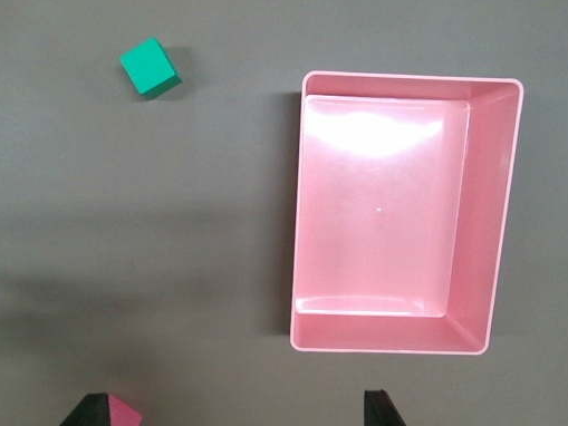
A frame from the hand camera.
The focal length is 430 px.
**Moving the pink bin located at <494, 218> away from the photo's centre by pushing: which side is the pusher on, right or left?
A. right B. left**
B.

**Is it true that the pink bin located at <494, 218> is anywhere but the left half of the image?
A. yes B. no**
A.

